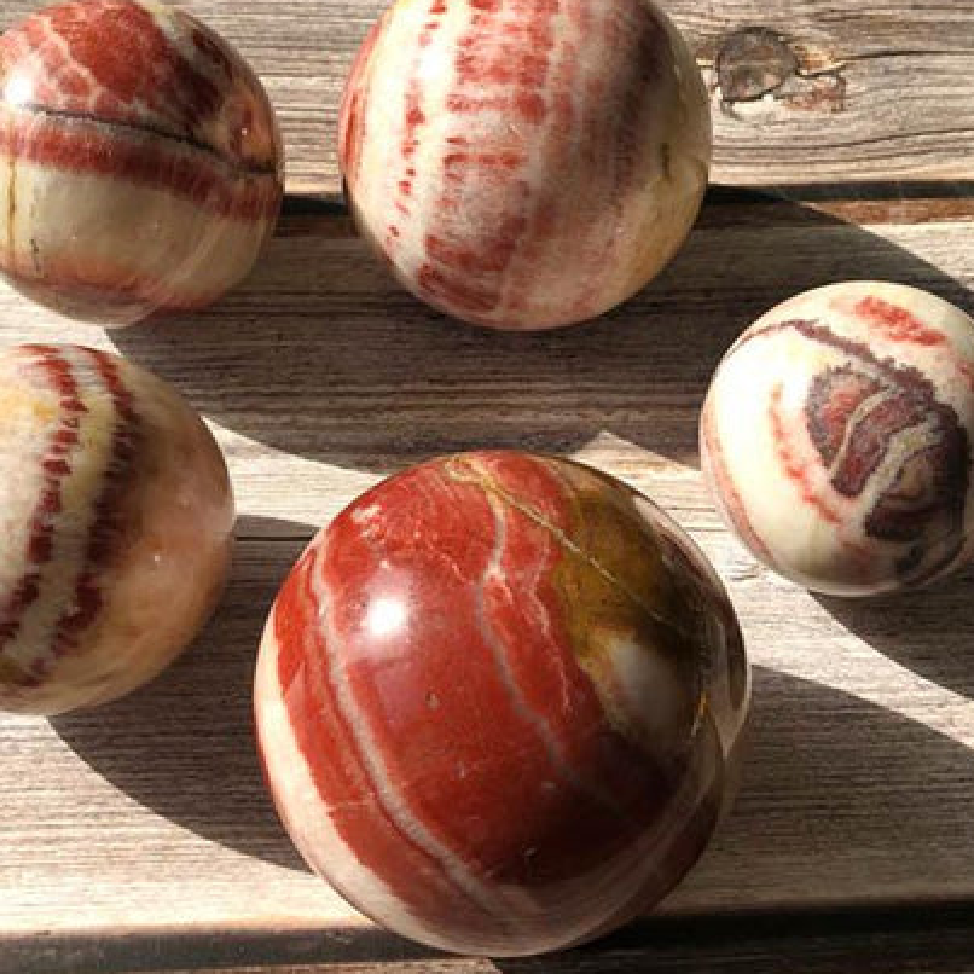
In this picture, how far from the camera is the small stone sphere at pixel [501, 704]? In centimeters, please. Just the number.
31.7
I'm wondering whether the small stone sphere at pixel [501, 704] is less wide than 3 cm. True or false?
False.
